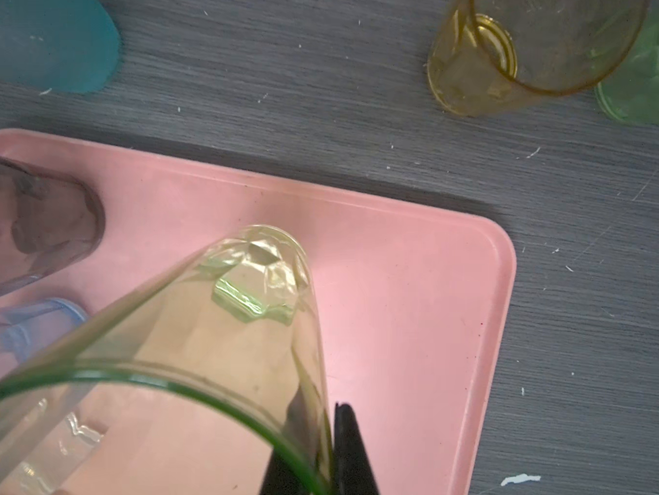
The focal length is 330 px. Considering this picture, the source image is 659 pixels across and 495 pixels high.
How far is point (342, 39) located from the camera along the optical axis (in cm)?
22.3

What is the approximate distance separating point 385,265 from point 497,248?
86 millimetres

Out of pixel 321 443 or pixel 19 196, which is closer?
pixel 321 443

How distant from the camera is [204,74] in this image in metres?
0.22

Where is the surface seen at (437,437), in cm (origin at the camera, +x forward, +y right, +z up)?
(26.5, 8.6, -14.1)

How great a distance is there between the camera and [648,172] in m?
0.24

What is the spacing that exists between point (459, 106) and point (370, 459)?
10.07 inches

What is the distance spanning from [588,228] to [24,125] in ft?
1.36

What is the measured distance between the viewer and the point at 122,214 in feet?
0.77

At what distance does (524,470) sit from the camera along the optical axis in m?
0.27

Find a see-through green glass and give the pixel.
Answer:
[202,343]

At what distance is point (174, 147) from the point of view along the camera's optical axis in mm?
231

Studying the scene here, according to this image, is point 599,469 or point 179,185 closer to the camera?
point 179,185

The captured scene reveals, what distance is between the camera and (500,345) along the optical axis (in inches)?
10.17

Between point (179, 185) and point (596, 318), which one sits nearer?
point (179, 185)

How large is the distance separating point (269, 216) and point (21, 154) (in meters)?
0.17

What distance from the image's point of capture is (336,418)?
8.9cm

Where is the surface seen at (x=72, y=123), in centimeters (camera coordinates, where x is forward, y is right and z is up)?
(22.7, -17.7, 8.1)
